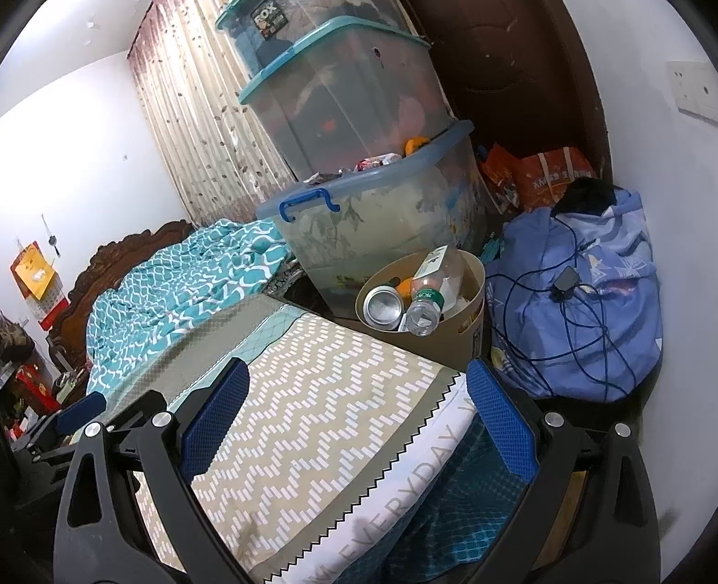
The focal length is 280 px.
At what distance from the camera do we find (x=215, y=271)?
1138 millimetres

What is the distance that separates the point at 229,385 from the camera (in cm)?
9.1

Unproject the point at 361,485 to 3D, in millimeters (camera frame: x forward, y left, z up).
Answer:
(194, -2, -160)

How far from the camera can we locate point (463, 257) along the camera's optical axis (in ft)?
1.482

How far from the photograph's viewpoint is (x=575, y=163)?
696 millimetres

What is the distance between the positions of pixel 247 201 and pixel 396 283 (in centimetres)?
153.2

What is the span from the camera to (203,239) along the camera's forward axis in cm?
191.2

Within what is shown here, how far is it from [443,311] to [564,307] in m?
0.341

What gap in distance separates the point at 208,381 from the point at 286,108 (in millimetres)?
571

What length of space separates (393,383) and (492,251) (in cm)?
65.8

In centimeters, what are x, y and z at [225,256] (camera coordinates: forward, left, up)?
(121.6, 63.1, 16.4)

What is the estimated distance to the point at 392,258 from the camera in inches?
22.03

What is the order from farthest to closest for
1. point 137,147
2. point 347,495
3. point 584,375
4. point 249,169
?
point 137,147
point 249,169
point 584,375
point 347,495

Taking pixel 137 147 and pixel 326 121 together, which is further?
pixel 137 147

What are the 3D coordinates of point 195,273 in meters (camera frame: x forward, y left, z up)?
(1.393, 0.922, 0.100)

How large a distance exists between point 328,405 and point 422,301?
0.543 feet

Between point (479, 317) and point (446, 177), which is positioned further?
point (446, 177)

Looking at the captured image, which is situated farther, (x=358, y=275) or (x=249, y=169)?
(x=249, y=169)

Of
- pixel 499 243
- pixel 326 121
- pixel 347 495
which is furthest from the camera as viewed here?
pixel 499 243

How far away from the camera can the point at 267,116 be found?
53.7 cm

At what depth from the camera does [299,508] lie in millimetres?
188

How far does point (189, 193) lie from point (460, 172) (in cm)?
236.1

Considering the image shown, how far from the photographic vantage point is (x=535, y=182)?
83.0 centimetres
